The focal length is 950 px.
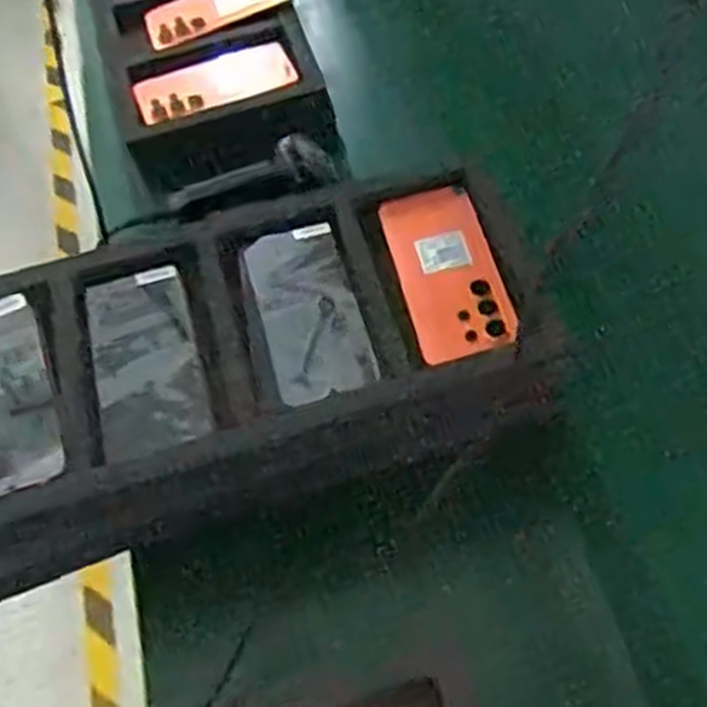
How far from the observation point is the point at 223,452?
695 millimetres

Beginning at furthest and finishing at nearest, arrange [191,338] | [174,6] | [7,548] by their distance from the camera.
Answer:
[174,6] → [191,338] → [7,548]

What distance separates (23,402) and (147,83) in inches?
18.30

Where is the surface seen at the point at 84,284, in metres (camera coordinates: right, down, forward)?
(-0.215, -0.058, 0.789)

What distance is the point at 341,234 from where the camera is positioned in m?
0.793

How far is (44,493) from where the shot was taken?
686mm

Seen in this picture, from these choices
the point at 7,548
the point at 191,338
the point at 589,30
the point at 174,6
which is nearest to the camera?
the point at 7,548

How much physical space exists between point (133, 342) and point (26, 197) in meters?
1.568

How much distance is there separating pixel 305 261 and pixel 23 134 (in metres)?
1.722

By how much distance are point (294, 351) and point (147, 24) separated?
574mm

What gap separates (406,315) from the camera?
2.415ft

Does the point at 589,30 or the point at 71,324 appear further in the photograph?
the point at 589,30

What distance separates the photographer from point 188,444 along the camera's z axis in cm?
70.1

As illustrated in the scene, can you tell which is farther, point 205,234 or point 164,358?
point 205,234

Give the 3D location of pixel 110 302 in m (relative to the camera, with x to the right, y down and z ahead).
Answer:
(-0.191, -0.043, 0.775)

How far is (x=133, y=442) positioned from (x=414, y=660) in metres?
0.249

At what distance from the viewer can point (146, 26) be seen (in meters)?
1.112

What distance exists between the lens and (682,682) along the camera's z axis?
0.578 m

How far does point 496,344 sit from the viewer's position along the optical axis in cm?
70.7

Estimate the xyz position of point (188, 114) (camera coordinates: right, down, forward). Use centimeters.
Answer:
(-17.5, -25.8, 102.0)

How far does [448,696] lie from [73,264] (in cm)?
44.6

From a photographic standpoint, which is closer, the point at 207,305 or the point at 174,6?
the point at 207,305

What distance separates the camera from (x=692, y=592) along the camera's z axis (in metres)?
0.608
